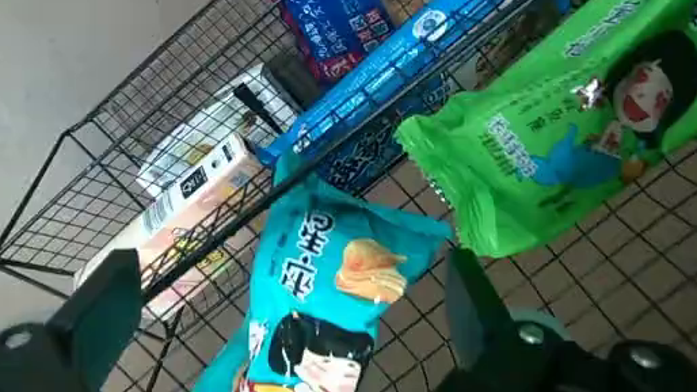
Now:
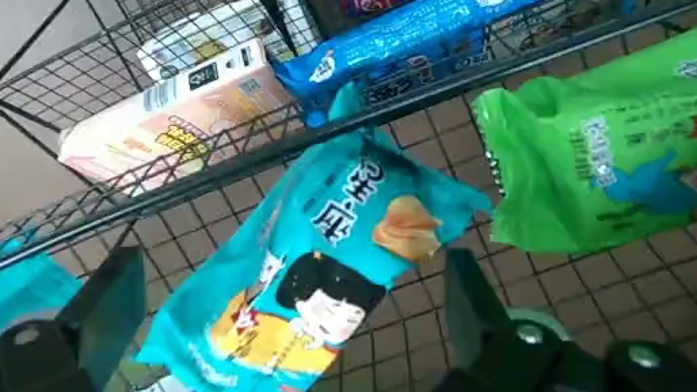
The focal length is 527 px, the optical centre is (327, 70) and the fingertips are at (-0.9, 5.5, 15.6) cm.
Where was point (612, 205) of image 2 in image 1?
[546, 190]
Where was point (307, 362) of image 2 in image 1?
out of view
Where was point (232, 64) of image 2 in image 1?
[217, 163]
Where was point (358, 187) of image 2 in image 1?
[311, 241]
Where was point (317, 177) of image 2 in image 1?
[272, 240]
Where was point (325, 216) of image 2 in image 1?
[287, 275]
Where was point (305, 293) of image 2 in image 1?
[296, 356]
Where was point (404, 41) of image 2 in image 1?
[367, 95]
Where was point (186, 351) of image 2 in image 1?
out of view
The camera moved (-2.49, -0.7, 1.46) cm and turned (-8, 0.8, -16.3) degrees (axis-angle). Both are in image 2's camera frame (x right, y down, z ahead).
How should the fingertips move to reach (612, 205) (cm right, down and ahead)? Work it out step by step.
In image 1: (546, 190)
Lens distortion: small
With the camera's turn undone = (546, 190) rotated by (8, -0.8, 16.3) degrees = (501, 168)
Parallax in x = 501 - 612 = -111 px
Pixels from centre = 501 - 327 = 174 px
Depth = (focal length * move right - pixels from centre * move ahead) / parallax = (527 * (-2.49) - 174 * 1.46) / (-111) = (-1312.23 - 254.04) / (-111) = -1566.27 / (-111) = 14.1 cm
Right of the camera = (x - centre x) * depth / focal length = (612 - 327) * 14.1 / 527 = 7.6 cm
Down from the camera = (y - centre y) * depth / focal length = (205 - 70) * 14.1 / 527 = 3.6 cm
Offset = (right, down, depth) - fingertips = (7.6, 3.6, 14.1) - (-0.9, 5.5, 15.6) = (8.5, -1.9, -1.5) cm
Is that point where the fingertips would close? no
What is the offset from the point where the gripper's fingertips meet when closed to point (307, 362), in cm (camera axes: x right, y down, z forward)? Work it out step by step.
In image 1: out of view, so can't triangulate
Depth by eye ~ 15.5 cm
Right of the camera = (x - centre x) * depth / focal length = (307 - 327) * 15.5 / 527 = -0.6 cm
Down from the camera = (y - centre y) * depth / focal length = (362 - 70) * 15.5 / 527 = 8.6 cm
Offset = (right, down, depth) - fingertips = (-0.6, 8.6, 15.5) - (-0.9, 5.5, 15.6) = (0.3, 3.1, -0.1) cm
Is that point where the fingertips would close? no
